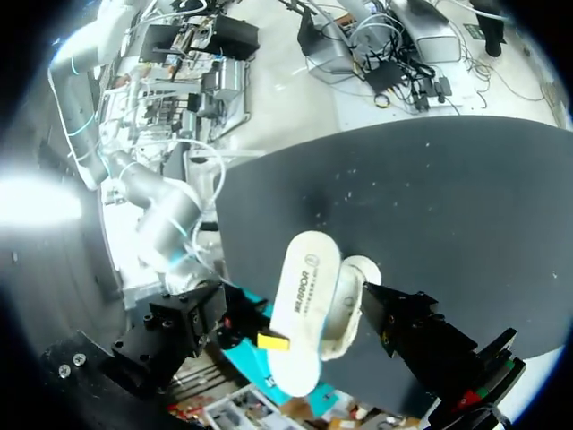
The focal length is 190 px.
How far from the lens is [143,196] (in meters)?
0.307

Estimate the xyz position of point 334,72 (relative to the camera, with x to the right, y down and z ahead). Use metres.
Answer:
(0.218, -0.751, 0.730)

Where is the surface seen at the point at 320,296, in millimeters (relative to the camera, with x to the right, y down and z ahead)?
(30, 77, 178)

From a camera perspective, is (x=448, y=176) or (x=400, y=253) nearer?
(x=448, y=176)

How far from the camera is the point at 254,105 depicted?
5.024ft

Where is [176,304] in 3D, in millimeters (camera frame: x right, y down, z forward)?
(-50, 37, 66)

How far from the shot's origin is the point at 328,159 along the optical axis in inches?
12.07

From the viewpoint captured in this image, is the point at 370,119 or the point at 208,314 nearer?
the point at 208,314

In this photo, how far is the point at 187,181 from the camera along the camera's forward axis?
109.5cm

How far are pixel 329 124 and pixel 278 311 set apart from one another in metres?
1.115

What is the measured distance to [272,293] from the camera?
507 mm

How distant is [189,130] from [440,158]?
3244mm

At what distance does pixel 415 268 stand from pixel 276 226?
0.306 meters

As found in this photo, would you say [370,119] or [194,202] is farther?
[370,119]

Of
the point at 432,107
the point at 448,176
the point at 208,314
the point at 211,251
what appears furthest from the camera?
the point at 211,251

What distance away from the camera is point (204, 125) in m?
2.393

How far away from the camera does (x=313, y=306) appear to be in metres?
0.182

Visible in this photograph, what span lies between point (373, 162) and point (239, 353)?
2.613 ft

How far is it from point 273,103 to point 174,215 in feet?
4.684

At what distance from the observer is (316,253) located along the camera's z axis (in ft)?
0.608

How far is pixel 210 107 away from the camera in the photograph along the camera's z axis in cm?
177.8

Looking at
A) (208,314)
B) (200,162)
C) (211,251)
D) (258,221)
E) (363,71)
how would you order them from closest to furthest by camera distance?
(208,314) → (258,221) → (363,71) → (200,162) → (211,251)

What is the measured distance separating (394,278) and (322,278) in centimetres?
15.5
